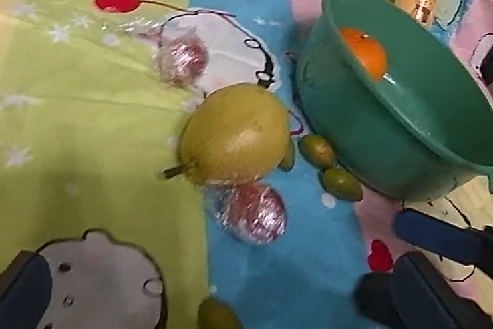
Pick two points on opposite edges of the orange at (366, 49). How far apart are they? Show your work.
Actual span ≈ 5.2 cm
Endpoints: (350, 27), (385, 73)
Apparent span = √((385 − 350)² + (73 − 27)²) = 58 px
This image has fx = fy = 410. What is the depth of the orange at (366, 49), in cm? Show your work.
Distance from the camera = focal length × actual span / apparent span = 410 × 5.2 / 58 = 36.8 cm
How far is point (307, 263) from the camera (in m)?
0.23
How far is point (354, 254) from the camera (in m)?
0.25
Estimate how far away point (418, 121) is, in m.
0.39
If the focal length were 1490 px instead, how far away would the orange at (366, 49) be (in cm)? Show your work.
Distance from the camera = focal length × actual span / apparent span = 1490 × 5.2 / 58 = 133.6 cm
